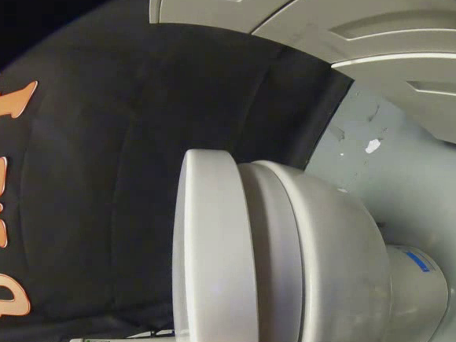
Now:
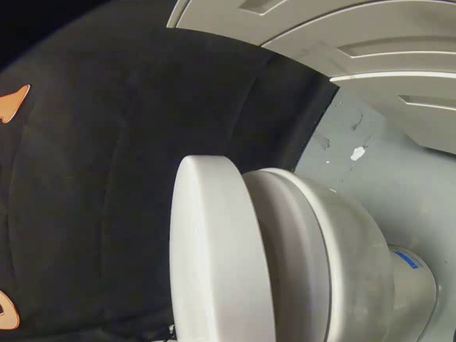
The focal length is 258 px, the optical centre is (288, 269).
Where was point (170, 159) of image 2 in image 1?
[179, 152]
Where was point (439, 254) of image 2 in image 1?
[454, 258]
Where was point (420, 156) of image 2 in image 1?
[436, 150]
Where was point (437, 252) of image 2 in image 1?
[451, 256]
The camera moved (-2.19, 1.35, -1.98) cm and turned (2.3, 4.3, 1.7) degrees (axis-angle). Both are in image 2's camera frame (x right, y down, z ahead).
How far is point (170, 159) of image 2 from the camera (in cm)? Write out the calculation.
In image 1: (179, 152)
Lens distortion: too large to triangulate
Depth by eye ≈ 69.1 cm
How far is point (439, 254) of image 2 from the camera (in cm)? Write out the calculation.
In image 1: (454, 258)
Lens distortion: too large to triangulate
Depth by eye ≈ 31.4 cm
